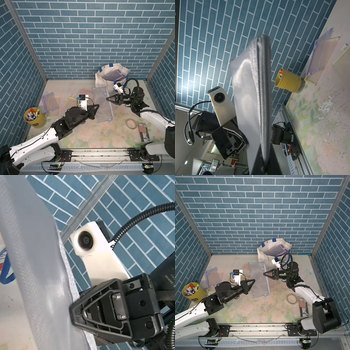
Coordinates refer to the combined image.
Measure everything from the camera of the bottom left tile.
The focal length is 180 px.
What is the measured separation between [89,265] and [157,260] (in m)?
0.510

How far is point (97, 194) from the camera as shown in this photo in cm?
80.5

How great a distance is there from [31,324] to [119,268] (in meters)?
0.162

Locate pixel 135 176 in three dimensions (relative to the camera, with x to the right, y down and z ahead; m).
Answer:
(0.168, -0.284, 0.749)

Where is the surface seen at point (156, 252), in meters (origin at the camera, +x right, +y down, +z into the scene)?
(0.239, -0.026, 0.685)

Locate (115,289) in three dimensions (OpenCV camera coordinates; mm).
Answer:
(29, 28, 198)

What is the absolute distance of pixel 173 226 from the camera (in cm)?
66.5

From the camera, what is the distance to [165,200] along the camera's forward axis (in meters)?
0.684

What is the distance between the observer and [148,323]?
0.635ft

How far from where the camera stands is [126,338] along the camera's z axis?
0.607 ft

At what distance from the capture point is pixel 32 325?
74 mm

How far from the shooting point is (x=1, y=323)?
1.450 ft

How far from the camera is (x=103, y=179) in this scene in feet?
2.592

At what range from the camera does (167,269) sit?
0.848 feet
